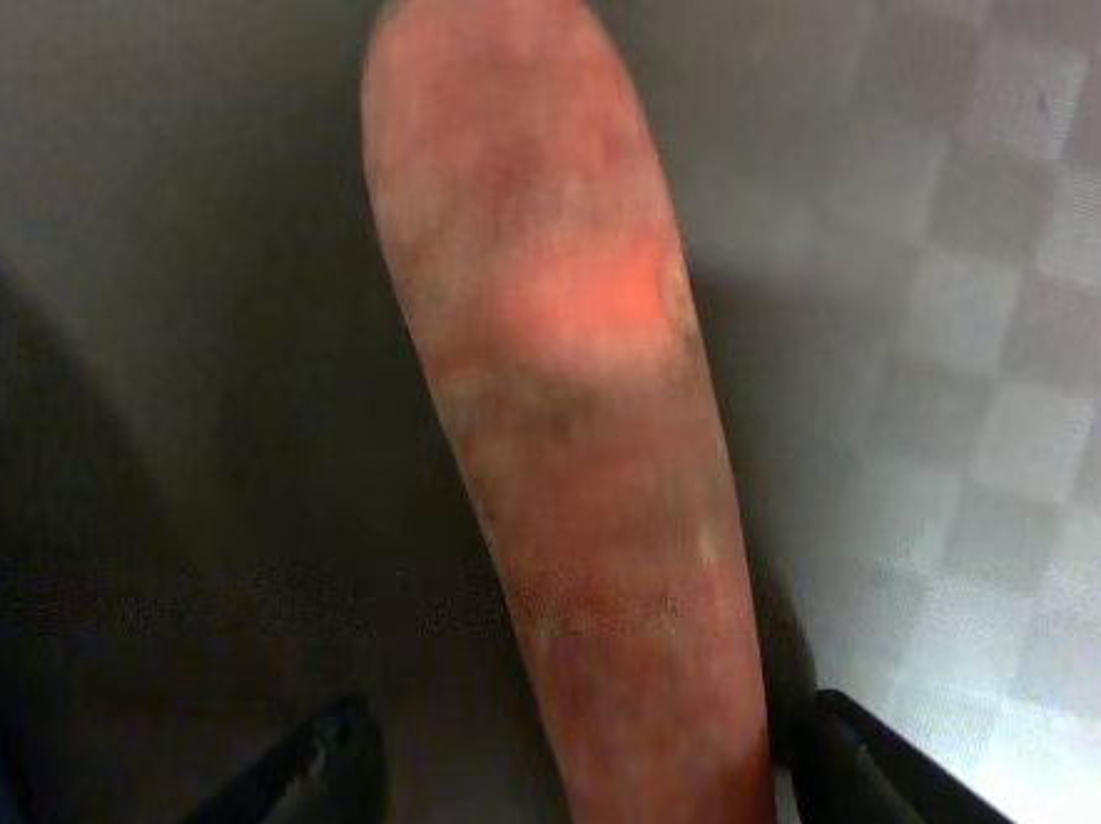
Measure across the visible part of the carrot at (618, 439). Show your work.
Actual span ~ 2.6 cm
Opposite edges: (463, 478), (715, 415)
Span in pixels = sqrt((715 - 463)**2 + (478 - 415)**2) = 260 px
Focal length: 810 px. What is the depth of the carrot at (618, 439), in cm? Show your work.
Distance from the camera = focal length * actual span / span in pixels = 810 * 2.6 / 260 = 8.1 cm
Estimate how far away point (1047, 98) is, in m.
0.092
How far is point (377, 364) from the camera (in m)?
0.097
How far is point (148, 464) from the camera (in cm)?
9.9
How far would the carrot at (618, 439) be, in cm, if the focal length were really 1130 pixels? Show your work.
Distance from the camera = focal length * actual span / span in pixels = 1130 * 2.6 / 260 = 11.3 cm
